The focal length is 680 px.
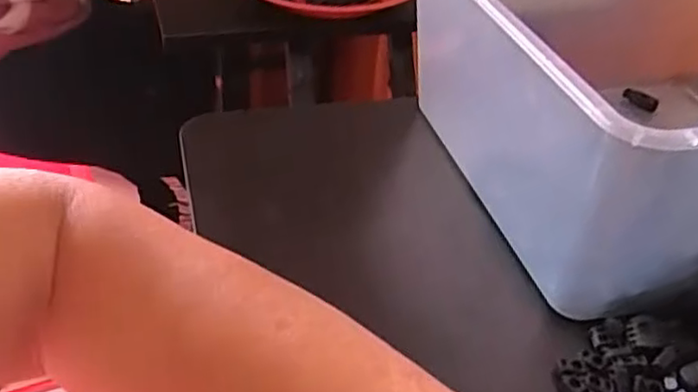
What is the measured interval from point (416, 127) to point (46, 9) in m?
0.638

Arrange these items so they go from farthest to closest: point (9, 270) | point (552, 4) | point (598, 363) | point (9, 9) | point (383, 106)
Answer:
point (9, 9)
point (552, 4)
point (383, 106)
point (598, 363)
point (9, 270)

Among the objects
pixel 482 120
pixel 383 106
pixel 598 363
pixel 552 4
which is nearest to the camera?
pixel 598 363

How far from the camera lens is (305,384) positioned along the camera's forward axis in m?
0.246

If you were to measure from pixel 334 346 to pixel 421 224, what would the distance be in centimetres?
26.4

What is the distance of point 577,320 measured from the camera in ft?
1.325

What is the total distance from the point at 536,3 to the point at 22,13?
65.8cm

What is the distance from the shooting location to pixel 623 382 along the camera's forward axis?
1.182 feet

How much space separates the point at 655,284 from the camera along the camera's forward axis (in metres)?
0.391

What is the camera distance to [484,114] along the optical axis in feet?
1.617

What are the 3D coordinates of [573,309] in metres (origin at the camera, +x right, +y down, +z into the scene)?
(0.126, 0.064, 0.404)

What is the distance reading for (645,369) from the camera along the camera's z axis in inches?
14.29

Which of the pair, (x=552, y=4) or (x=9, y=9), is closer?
(x=552, y=4)

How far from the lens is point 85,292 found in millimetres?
252

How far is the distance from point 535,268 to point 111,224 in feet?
0.849

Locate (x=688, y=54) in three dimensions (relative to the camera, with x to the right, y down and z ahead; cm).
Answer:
(31.1, -13.1, 66.1)

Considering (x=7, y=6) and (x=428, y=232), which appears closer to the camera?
(x=428, y=232)

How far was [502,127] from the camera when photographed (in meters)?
0.474

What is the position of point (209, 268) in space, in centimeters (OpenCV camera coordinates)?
(-5.6, 2.9, 27.0)

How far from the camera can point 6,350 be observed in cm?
24.8

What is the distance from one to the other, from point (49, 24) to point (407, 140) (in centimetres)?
63.7

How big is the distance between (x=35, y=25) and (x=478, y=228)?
731mm

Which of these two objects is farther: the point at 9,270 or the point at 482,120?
the point at 482,120
